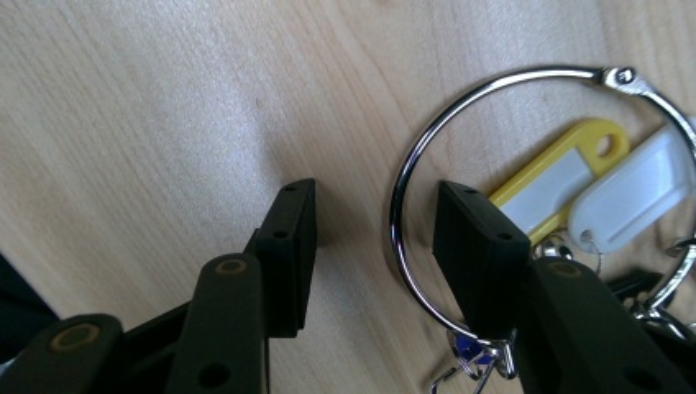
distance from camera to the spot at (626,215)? 10.1 cm
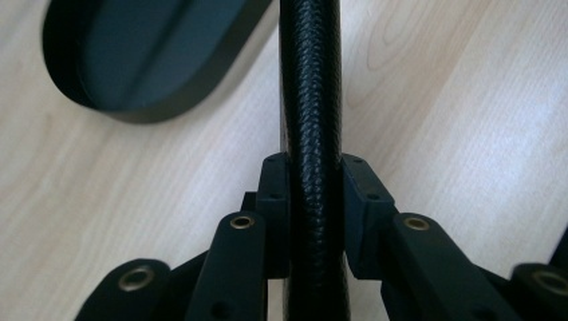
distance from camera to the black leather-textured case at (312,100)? 9.5 cm
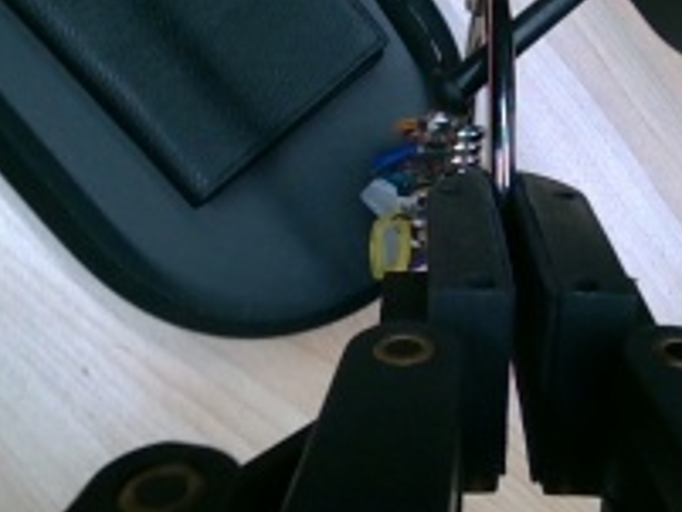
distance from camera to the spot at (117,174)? 28.9 cm
